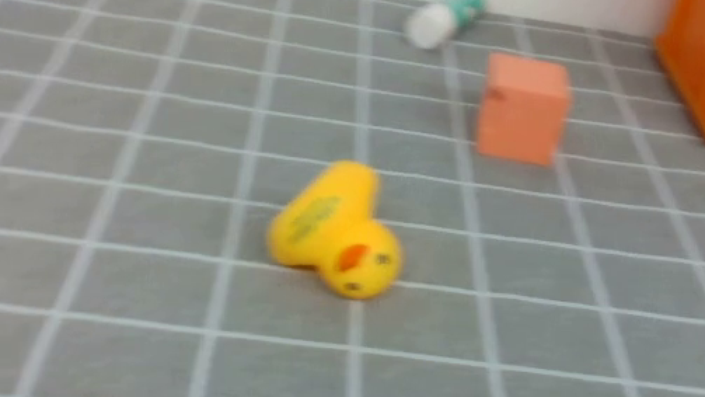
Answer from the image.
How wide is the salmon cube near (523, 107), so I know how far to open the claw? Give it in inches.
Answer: About 1.6 in.
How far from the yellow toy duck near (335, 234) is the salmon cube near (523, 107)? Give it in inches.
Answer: Straight line: 5.5 in.
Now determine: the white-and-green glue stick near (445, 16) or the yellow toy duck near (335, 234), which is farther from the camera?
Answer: The white-and-green glue stick is more distant.
